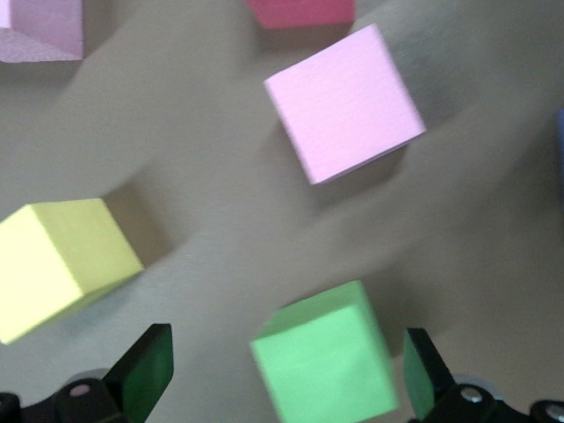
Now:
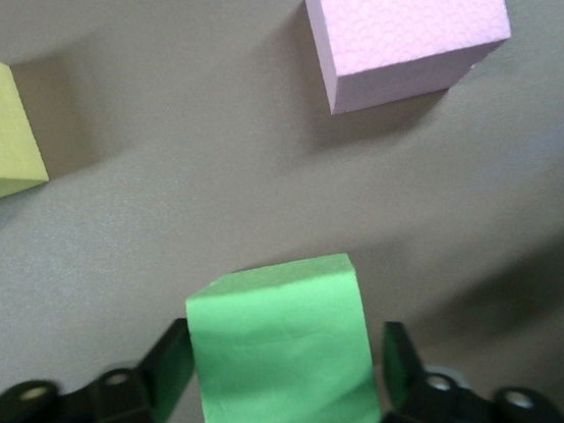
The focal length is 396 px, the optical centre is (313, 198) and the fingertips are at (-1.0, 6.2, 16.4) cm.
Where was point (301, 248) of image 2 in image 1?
[326, 281]
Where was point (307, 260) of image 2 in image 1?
[331, 290]
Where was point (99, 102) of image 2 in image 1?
[163, 209]
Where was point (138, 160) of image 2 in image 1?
[198, 242]
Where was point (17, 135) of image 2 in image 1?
[118, 245]
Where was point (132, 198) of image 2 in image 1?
[201, 269]
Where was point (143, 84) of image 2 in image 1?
[189, 189]
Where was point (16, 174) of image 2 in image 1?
[125, 274]
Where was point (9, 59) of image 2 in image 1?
[99, 193]
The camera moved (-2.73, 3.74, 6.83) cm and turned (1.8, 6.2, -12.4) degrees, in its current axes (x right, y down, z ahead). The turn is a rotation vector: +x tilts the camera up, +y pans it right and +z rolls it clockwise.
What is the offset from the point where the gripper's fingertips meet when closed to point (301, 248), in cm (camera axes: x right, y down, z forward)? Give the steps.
Match in image 1: (326, 281)
Lens distortion: small
With the camera's turn undone = (326, 281) rotated by (-1.8, -6.2, 12.4) degrees = (264, 291)
Shift in y = 291 - 248 = 43 px
Pixels from centre = 291 - 198 = 93 px
Depth = (focal length * move down - pixels from centre * move ahead) / shift = (396 * 3.74 - 93 * 6.83) / 43 = (1481.04 - 635.19) / 43 = 845.85 / 43 = 19.7 cm
Right of the camera = (x - centre x) * depth / focal length = (301 - 313) * 19.7 / 396 = -0.6 cm
Down from the camera = (y - centre y) * depth / focal length = (248 - 198) * 19.7 / 396 = 2.5 cm
Offset = (right, down, depth) - fingertips = (-0.6, 2.5, 19.7) - (-1.0, 6.2, 16.4) = (0.4, -3.7, 3.3) cm
Would closing now pinch that exact spot? no
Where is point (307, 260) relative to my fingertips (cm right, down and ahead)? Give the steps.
Match in image 1: (331, 290)
Lens distortion: small
With the camera's turn undone = (331, 290) rotated by (-1.8, -6.2, 12.4) degrees = (267, 301)
Shift in y = 301 - 260 = 41 px
Pixels from centre = 301 - 198 = 103 px
Depth = (focal length * move down - pixels from centre * move ahead) / shift = (396 * 3.74 - 103 * 6.83) / 41 = (1481.04 - 703.49) / 41 = 777.55 / 41 = 19.0 cm
Right of the camera = (x - centre x) * depth / focal length = (307 - 313) * 19.0 / 396 = -0.3 cm
Down from the camera = (y - centre y) * depth / focal length = (260 - 198) * 19.0 / 396 = 3.0 cm
Offset = (right, down, depth) - fingertips = (-0.3, 3.0, 19.0) - (-1.0, 6.2, 16.4) = (0.7, -3.2, 2.6) cm
Would closing now pinch that exact spot? no
